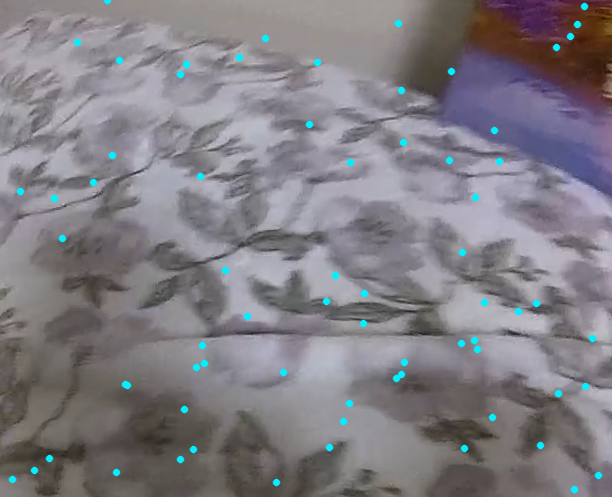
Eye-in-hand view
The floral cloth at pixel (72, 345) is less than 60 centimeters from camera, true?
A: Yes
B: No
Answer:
A
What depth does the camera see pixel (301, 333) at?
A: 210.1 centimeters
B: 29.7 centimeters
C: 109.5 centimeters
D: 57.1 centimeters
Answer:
B
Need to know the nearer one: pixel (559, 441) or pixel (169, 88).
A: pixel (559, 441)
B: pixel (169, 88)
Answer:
A
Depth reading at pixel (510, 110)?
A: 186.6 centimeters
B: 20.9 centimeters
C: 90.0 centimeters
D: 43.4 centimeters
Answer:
D
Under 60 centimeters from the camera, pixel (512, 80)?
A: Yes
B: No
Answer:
A
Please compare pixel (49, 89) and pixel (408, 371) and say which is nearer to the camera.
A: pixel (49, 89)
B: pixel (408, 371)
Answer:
B
